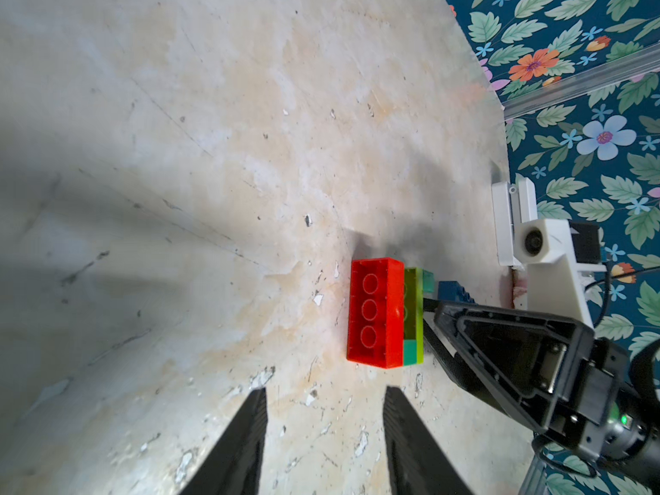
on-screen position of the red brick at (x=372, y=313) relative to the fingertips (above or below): above
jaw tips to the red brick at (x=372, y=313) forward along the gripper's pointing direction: 8.3 cm
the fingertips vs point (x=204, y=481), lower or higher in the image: higher
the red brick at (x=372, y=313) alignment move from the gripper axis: right 2.7 cm; down 3.6 cm
